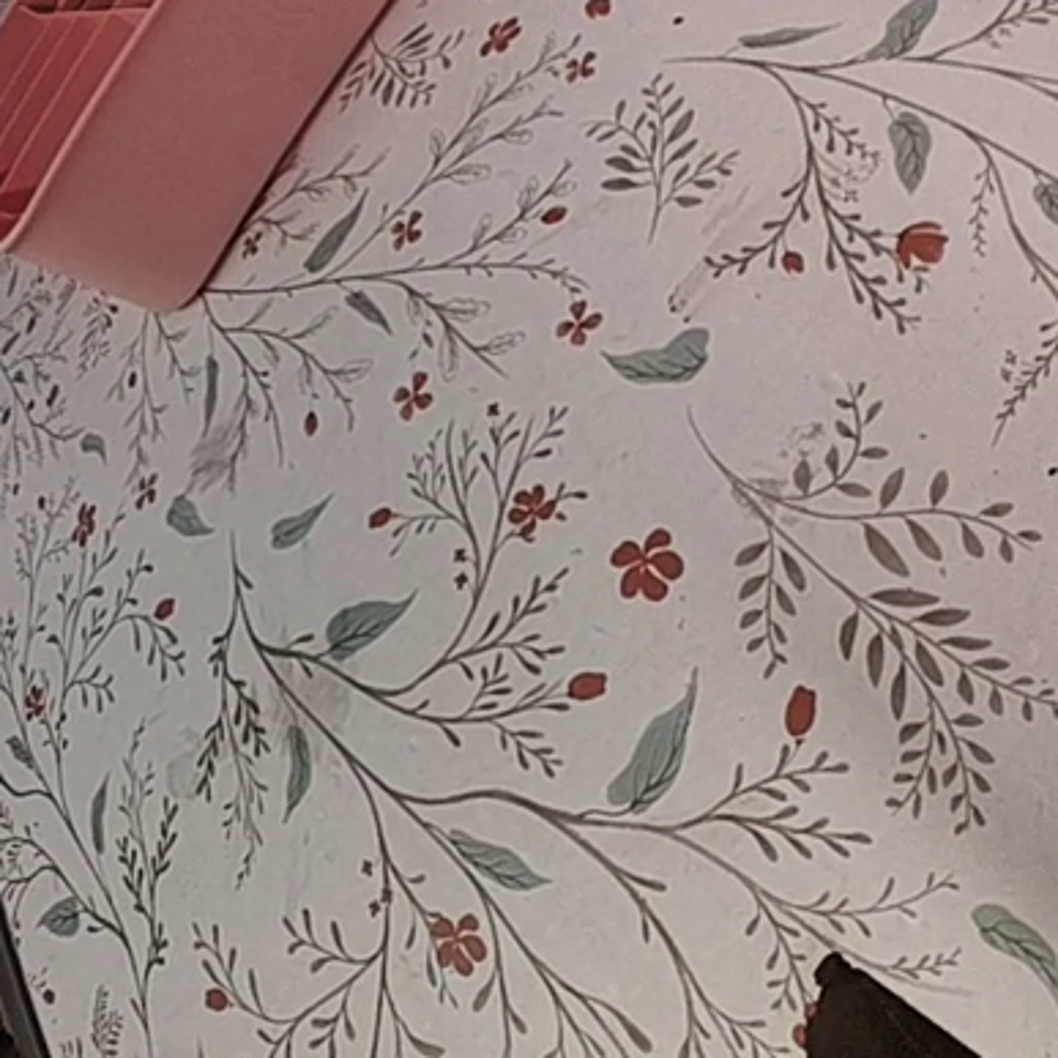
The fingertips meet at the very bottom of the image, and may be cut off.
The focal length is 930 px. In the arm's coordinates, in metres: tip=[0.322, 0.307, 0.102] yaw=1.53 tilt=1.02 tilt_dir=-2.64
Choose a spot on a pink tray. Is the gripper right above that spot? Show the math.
Pink tray: pixel (107, 148)
Where the gripper would land: (731, 972)
Offset right in the picture: about -0.155 m
Offset up in the picture: about 0.269 m
Picture right, in the arm's axes = (cos(yaw), sin(yaw)) = (cos(1.53), sin(1.53)) = (0.041, 0.999)
Picture up, in the arm's axes = (-sin(yaw), cos(yaw)) = (-0.999, 0.041)
Move = offset right * picture right + offset up * picture up = -0.155 * (0.041, 0.999) + 0.269 * (-0.999, 0.041) = (-0.275, -0.144) m
New position = tip + move = (0.322, 0.307) + (-0.275, -0.144) = (0.047, 0.163) m
Length of the move = sqrt((-0.275)^2 + (-0.144)^2) = 0.310 m
Lined up (within 0.02 m)? 0.310 >= 0.02, so no
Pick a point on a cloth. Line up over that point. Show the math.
Cloth: pixel (665, 548)
Where the gripper would land: (731, 972)
Offset right in the picture: about -0.005 m
Offset up in the picture: about 0.090 m
Picture right, in the arm's axes = (cos(yaw), sin(yaw)) = (cos(1.53), sin(1.53)) = (0.041, 0.999)
Picture up, in the arm's axes = (-sin(yaw), cos(yaw)) = (-0.999, 0.041)
Move = offset right * picture right + offset up * picture up = -0.005 * (0.041, 0.999) + 0.090 * (-0.999, 0.041) = (-0.090, -0.001) m
New position = tip + move = (0.322, 0.307) + (-0.090, -0.001) = (0.232, 0.306) m
Length of the move = sqrt((-0.090)^2 + (-0.001)^2) = 0.090 m
Lined up already (within 0.02 m)? 0.090 >= 0.02, so no
